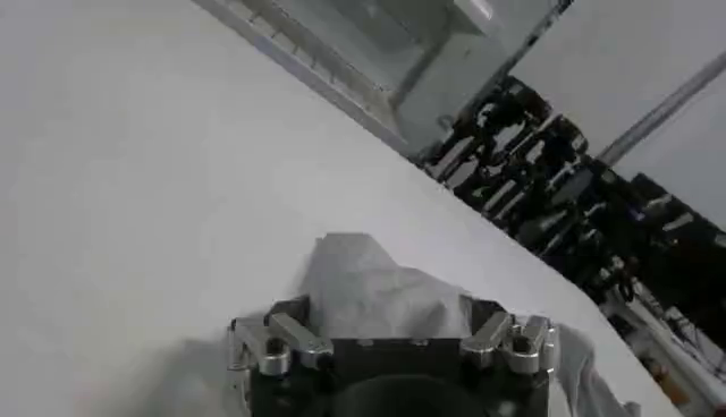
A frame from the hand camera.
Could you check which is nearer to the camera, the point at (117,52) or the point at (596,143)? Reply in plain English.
The point at (117,52) is closest.
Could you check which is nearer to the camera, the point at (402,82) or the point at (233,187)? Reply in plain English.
The point at (233,187) is closest.
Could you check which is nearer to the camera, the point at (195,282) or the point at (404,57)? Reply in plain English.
The point at (195,282) is closest.
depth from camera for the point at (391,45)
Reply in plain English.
Maybe 123 cm.
